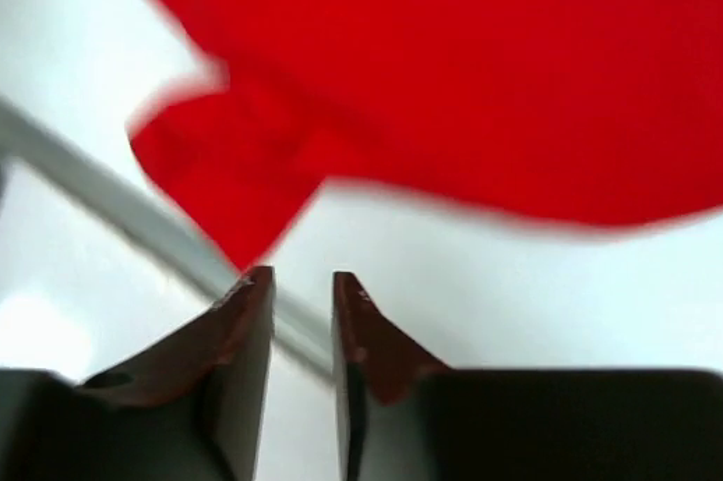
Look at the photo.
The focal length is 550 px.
The gripper tips — how far from the red cloth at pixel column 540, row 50? [mm]
Answer:
193 mm.
